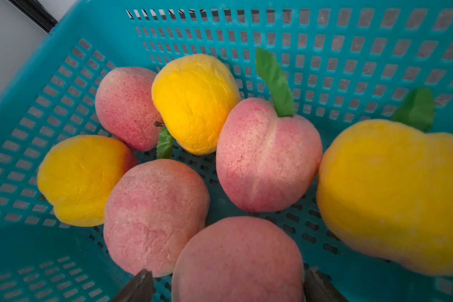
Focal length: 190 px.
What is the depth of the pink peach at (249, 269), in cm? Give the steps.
True size: about 6.5 cm
Opposite edges: (174, 269), (303, 269)
Apparent size = 303 - 174 = 129 px
Depth = focal length * true size / apparent size = 190 * 6.5 / 129 = 9.6 cm
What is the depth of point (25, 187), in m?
0.171
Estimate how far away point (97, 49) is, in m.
0.194
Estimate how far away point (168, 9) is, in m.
0.150
